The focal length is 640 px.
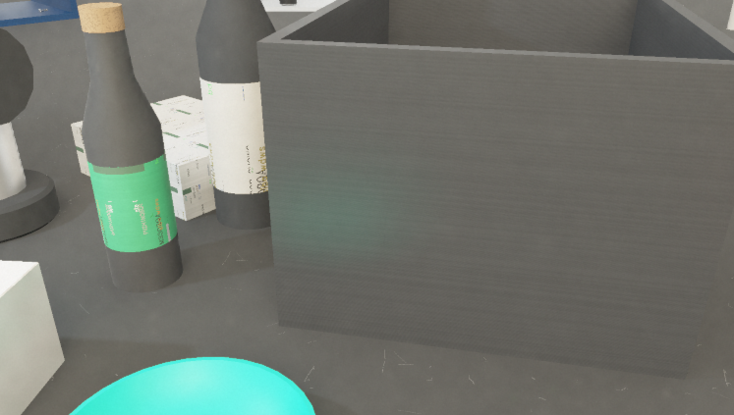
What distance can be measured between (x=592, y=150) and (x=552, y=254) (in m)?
0.077

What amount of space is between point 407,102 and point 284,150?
3.63 inches

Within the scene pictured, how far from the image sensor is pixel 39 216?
0.648m

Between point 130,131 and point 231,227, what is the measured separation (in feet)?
0.610

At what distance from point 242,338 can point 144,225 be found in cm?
12.6

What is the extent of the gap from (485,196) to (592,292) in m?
0.100

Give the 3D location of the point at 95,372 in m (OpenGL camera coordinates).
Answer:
(-0.192, -0.117, -0.455)

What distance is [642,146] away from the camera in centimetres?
38.4

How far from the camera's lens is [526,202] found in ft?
1.362

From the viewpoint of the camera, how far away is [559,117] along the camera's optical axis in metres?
0.387

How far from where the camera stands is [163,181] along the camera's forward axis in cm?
52.8

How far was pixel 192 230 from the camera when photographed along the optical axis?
2.141 feet

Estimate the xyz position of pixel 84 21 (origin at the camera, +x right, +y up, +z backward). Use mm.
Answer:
(-203, 135, -467)

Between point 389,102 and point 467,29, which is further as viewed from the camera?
point 467,29

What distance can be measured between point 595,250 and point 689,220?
5.9cm

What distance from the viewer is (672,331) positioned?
431 millimetres

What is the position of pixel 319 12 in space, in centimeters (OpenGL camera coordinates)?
(-3.8, 15.7, -51.8)

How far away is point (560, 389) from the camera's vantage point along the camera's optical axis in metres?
0.437

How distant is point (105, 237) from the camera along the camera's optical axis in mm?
535

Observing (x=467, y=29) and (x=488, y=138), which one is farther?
(x=467, y=29)
